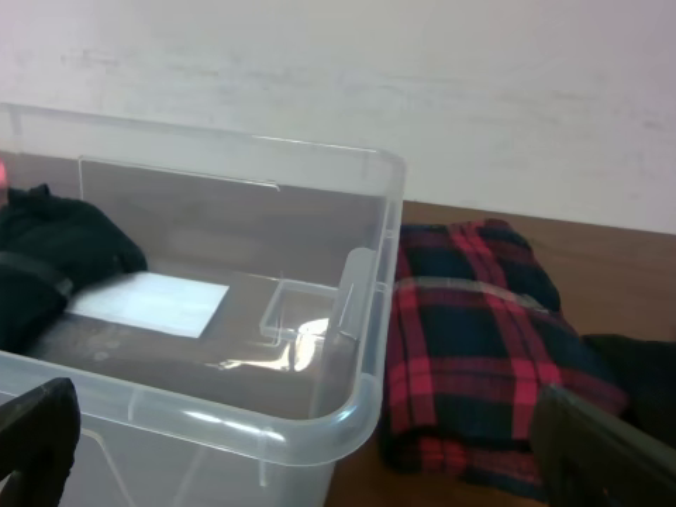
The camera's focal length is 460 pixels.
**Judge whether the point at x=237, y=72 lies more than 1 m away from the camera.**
No.

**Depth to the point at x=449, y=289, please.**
0.337 m.

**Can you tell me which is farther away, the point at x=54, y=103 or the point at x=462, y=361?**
The point at x=54, y=103.

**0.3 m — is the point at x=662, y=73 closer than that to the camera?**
No.

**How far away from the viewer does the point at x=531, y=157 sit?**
0.575 m.

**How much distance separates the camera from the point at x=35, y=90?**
0.599 m.

